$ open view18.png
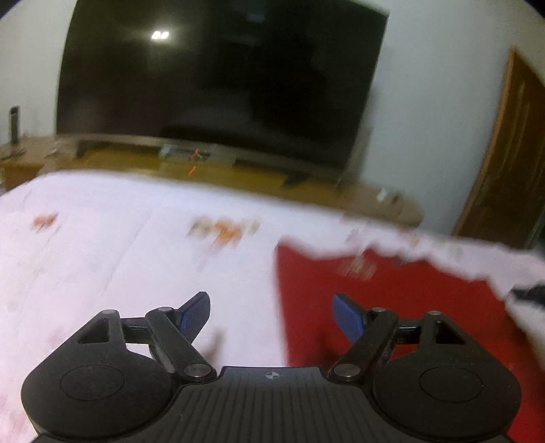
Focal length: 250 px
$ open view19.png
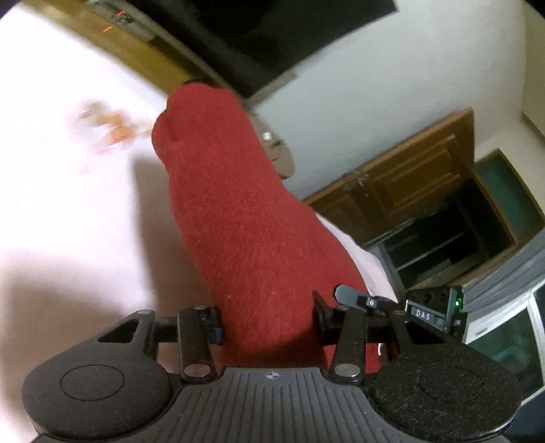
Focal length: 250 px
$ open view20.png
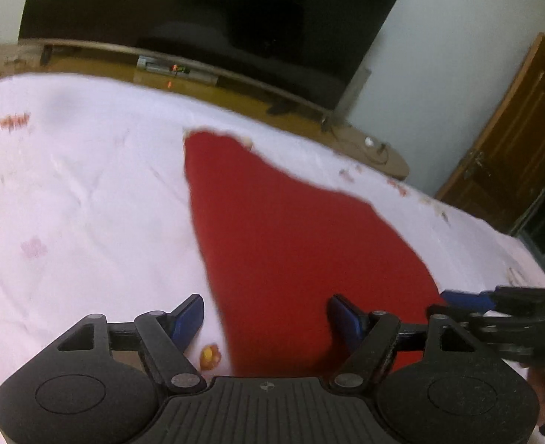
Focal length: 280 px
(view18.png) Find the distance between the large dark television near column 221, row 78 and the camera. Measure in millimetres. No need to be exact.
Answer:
663
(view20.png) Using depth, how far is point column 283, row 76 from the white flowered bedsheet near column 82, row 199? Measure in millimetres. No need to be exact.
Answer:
740
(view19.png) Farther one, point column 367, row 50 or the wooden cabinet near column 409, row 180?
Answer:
wooden cabinet near column 409, row 180
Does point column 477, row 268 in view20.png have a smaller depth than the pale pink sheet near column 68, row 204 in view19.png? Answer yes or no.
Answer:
No.
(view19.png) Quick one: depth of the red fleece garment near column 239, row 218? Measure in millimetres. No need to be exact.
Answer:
121
